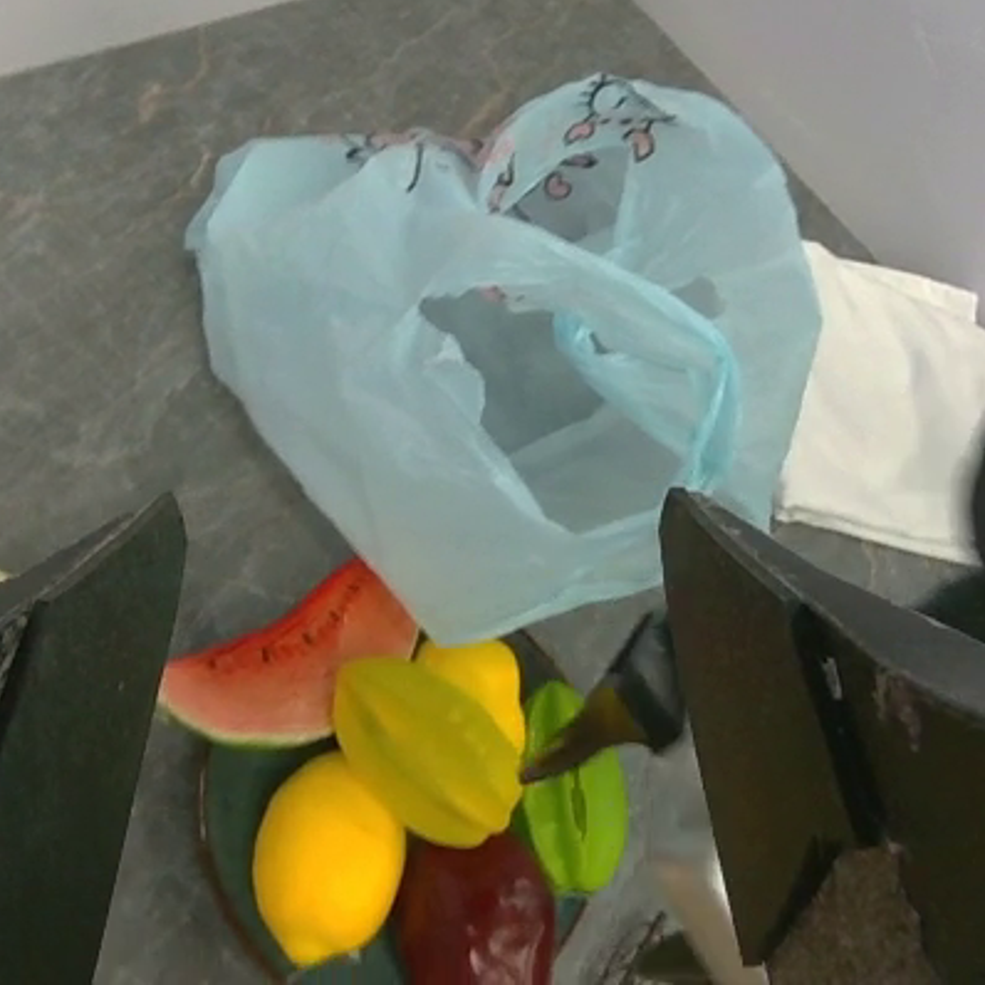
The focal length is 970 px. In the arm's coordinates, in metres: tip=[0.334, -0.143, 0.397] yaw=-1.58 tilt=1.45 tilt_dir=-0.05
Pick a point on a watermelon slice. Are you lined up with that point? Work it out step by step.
Watermelon slice: at (258, 689)
Where the gripper would land if lowered vertically: (202, 838)
Error right in the image ≈ 0.016 m
Error up in the image ≈ 0.061 m
Image right, in the arm's axes = (cos(yaw), sin(yaw)) = (cos(-1.58), sin(-1.58)) = (-0.009, -1.000)
Image up, in the arm's axes = (-sin(yaw), cos(yaw)) = (1.000, -0.009)
Move = error right × image right + error up × image up = 0.016 × (-0.009, -1.000) + 0.061 × (1.000, -0.009) = (0.061, -0.017) m
Target = tip + move = (0.334, -0.143) + (0.061, -0.017) = (0.395, -0.160) m
Length of the move = √(0.061² + (-0.017)²) = 0.063 m
Lined up (within 0.02 m)? 0.063 ≥ 0.02, so no
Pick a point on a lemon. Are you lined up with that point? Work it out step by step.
Lemon: at (330, 847)
Where the gripper would land if lowered vertically: (202, 838)
Error right in the image ≈ 0.051 m
Error up in the image ≈ -0.007 m
Image right, in the arm's axes = (cos(yaw), sin(yaw)) = (cos(-1.58), sin(-1.58)) = (-0.009, -1.000)
Image up, in the arm's axes = (-sin(yaw), cos(yaw)) = (1.000, -0.009)
Move = error right × image right + error up × image up = 0.051 × (-0.009, -1.000) + (-0.007) × (1.000, -0.009) = (-0.007, -0.051) m
Target = tip + move = (0.334, -0.143) + (-0.007, -0.051) = (0.327, -0.194) m
Length of the move = √((-0.007)² + (-0.051)²) = 0.051 m
Lined up (within 0.02 m)? 0.051 ≥ 0.02, so no
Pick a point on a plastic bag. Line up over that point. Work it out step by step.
Plastic bag: at (506, 261)
Where the gripper would land if lowered vertically: (202, 838)
Error right in the image ≈ 0.082 m
Error up in the image ≈ 0.198 m
Image right, in the arm's axes = (cos(yaw), sin(yaw)) = (cos(-1.58), sin(-1.58)) = (-0.009, -1.000)
Image up, in the arm's axes = (-sin(yaw), cos(yaw)) = (1.000, -0.009)
Move = error right × image right + error up × image up = 0.082 × (-0.009, -1.000) + 0.198 × (1.000, -0.009) = (0.197, -0.084) m
Target = tip + move = (0.334, -0.143) + (0.197, -0.084) = (0.531, -0.227) m
Length of the move = √(0.197² + (-0.084)²) = 0.214 m
Already lined up (within 0.02 m)? 0.214 ≥ 0.02, so no
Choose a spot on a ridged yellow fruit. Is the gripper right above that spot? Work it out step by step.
Ridged yellow fruit: at (412, 736)
Where the gripper would land if lowered vertically: (202, 838)
Error right in the image ≈ 0.079 m
Error up in the image ≈ 0.035 m
Image right, in the arm's axes = (cos(yaw), sin(yaw)) = (cos(-1.58), sin(-1.58)) = (-0.009, -1.000)
Image up, in the arm's axes = (-sin(yaw), cos(yaw)) = (1.000, -0.009)
Move = error right × image right + error up × image up = 0.079 × (-0.009, -1.000) + 0.035 × (1.000, -0.009) = (0.034, -0.079) m
Target = tip + move = (0.334, -0.143) + (0.034, -0.079) = (0.368, -0.222) m
Length of the move = √(0.034² + (-0.079)²) = 0.086 m
Lined up (within 0.02 m)? 0.086 ≥ 0.02, so no
